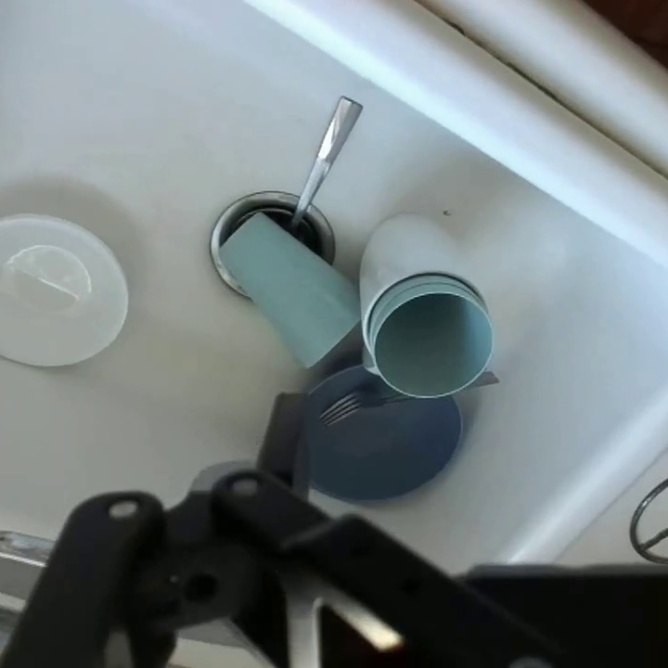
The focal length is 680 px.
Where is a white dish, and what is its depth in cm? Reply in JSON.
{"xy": [38, 289], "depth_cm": 59.4}
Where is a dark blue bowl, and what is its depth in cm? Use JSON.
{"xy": [388, 449], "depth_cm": 72.8}
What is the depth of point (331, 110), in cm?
56.5
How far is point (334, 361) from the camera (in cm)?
69.3
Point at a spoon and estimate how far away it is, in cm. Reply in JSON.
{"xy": [328, 153], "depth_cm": 58.1}
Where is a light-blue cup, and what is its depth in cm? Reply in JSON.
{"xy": [290, 289], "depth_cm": 58.3}
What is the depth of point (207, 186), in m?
0.59
